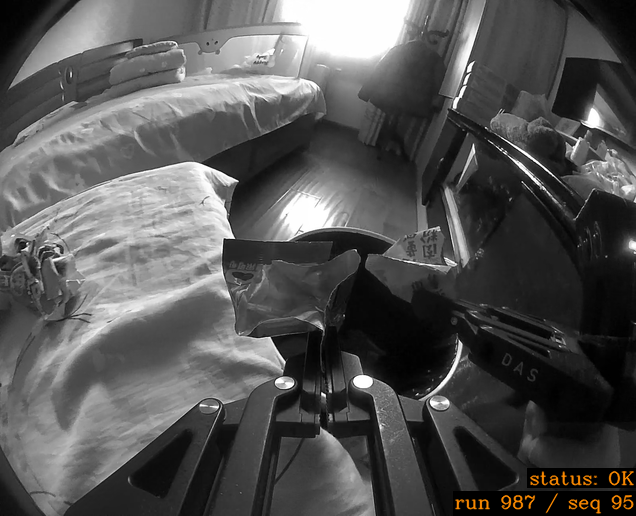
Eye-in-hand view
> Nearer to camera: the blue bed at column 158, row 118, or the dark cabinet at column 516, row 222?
That would be the dark cabinet.
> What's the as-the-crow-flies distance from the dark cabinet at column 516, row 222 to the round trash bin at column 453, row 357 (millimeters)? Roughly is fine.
That's roughly 337 mm.
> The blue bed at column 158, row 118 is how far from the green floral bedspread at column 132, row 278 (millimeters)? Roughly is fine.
Best guess: 538 mm.
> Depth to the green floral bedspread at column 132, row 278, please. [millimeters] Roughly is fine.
Around 155 mm.
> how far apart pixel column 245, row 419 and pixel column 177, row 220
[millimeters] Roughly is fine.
I'd say 208 mm.
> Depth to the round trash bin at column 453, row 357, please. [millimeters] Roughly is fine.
Approximately 194 mm.
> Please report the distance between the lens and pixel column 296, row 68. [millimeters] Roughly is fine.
1256 mm.
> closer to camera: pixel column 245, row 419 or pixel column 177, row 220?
Pixel column 245, row 419 is nearer.
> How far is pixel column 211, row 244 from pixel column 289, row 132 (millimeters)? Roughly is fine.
About 1255 mm apart.
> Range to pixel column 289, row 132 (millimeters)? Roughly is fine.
The camera is 1196 mm from pixel column 289, row 132.
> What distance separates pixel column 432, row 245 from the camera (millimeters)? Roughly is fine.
Looks like 160 mm.
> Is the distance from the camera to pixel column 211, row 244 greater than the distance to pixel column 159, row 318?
Yes
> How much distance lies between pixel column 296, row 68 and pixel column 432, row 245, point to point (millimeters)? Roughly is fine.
About 1788 mm.
